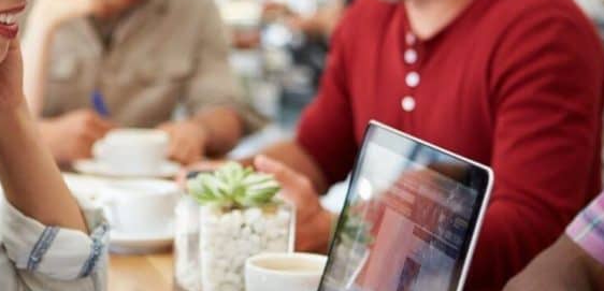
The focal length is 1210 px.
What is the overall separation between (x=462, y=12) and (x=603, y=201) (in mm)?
716

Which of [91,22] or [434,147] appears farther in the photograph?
[91,22]

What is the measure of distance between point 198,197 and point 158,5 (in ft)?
5.18

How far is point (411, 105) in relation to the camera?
2.21 m

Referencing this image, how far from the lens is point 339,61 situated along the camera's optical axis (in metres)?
2.42

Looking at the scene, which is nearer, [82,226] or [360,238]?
[360,238]

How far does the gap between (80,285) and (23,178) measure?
0.14m

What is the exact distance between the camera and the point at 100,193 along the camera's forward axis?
6.14 feet

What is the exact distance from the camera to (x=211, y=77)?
294 centimetres

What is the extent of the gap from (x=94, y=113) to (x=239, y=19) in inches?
193

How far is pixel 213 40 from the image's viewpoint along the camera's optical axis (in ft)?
9.86

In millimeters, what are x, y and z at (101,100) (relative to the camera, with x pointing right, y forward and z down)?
(-472, 2839, -106)

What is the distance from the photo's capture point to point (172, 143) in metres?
2.45

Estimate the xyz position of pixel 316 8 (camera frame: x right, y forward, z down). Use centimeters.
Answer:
(9, 724, -82)

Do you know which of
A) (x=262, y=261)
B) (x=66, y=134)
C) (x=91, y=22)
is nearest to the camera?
(x=262, y=261)

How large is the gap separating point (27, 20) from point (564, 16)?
4.49ft

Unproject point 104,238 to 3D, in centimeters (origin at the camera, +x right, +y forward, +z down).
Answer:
(-24, 145, 11)

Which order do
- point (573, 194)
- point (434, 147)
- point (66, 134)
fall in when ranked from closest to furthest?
1. point (434, 147)
2. point (573, 194)
3. point (66, 134)

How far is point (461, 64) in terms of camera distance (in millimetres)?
2100

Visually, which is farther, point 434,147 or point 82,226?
point 82,226

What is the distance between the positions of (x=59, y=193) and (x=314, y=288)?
1.10ft

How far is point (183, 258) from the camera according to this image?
1.47m

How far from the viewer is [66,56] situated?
9.33 feet
